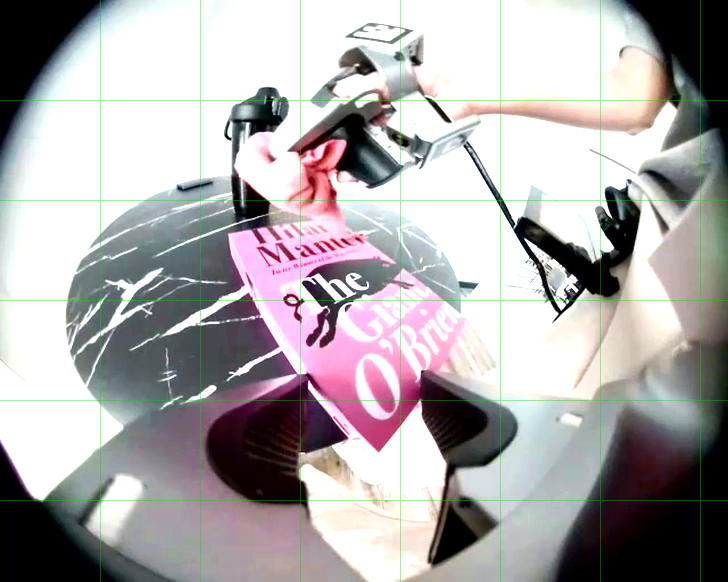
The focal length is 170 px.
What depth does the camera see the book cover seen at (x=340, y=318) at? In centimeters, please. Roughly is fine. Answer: 13
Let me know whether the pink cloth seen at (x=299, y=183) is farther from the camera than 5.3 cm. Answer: yes
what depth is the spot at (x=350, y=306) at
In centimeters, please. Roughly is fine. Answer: 14
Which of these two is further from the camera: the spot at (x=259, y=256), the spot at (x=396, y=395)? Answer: spot at (x=259, y=256)
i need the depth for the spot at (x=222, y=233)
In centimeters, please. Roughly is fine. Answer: 21
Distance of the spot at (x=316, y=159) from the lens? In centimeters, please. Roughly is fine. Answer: 13
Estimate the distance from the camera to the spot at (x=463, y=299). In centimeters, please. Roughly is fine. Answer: 161
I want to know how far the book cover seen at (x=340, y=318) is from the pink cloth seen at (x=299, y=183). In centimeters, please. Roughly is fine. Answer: 11
